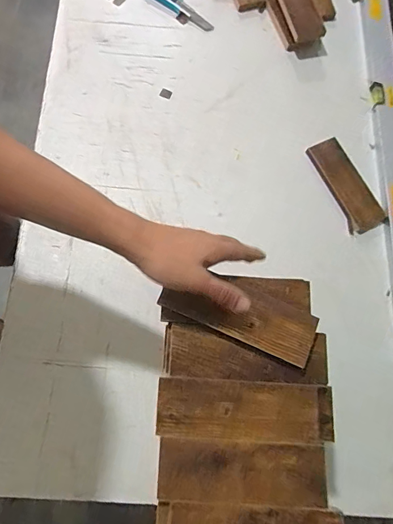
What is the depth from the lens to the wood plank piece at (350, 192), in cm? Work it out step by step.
Opposite edges: (322, 141), (372, 229)
Real span parallel to the image plane ≈ 18.6 cm
Apparent span = √((372 − 322)² + (229 − 141)²) = 101 px
Focal length ≈ 390 px
Distance from the camera = focal length × real span ÷ apparent span = 390 × 18.6 ÷ 101 = 71.8 cm
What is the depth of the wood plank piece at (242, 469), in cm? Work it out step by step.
Opposite edges: (158, 470), (326, 476)
Real span parallel to the image plane ≈ 17.5 cm
Apparent span = √((326 − 158)² + (476 − 470)²) = 168 px
Distance from the camera = focal length × real span ÷ apparent span = 390 × 17.5 ÷ 168 = 40.6 cm
